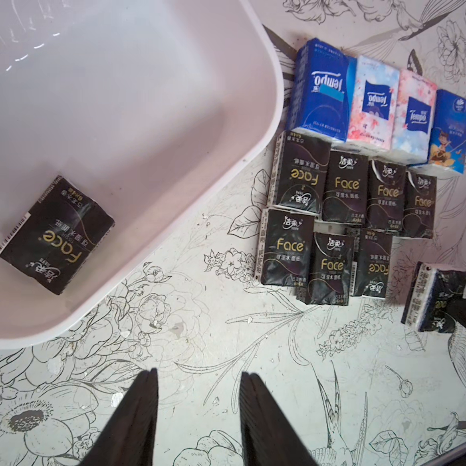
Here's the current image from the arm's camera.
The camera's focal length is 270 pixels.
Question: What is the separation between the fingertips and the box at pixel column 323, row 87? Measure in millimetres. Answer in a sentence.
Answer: The distance separating the box at pixel column 323, row 87 from the fingertips is 238 mm.

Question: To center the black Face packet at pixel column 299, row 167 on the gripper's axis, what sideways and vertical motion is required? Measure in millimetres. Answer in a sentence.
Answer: In the wrist camera view, aligning the jaws with the black Face packet at pixel column 299, row 167 takes a move of 86 mm to the right and 32 mm up.

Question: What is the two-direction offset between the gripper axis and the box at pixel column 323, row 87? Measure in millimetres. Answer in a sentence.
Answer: To center the box at pixel column 323, row 87 on the tool axis, the gripper moves 105 mm to the right and 90 mm up.

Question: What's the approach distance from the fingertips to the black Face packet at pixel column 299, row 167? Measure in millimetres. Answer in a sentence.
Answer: Depth-wise, along the approach, the black Face packet at pixel column 299, row 167 lies in front of the fingers by 171 mm.

